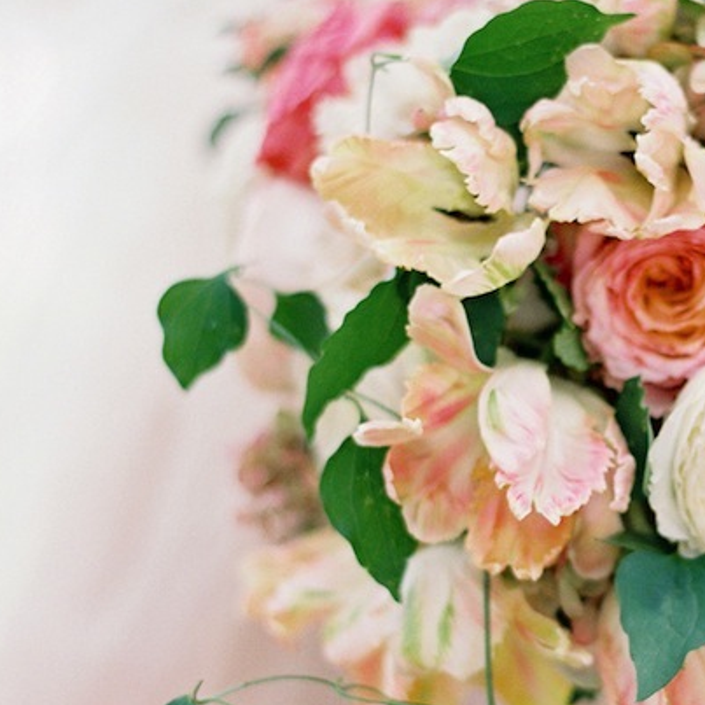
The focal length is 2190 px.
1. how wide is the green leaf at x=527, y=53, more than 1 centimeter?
Yes.
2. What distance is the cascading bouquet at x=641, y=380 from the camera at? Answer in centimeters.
~72.3 centimeters.
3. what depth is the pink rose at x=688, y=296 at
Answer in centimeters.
~71.7 centimeters.
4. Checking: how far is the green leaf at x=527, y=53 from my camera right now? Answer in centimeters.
~72.6 centimeters.
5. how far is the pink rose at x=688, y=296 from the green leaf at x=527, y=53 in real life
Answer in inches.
~3.9 inches.
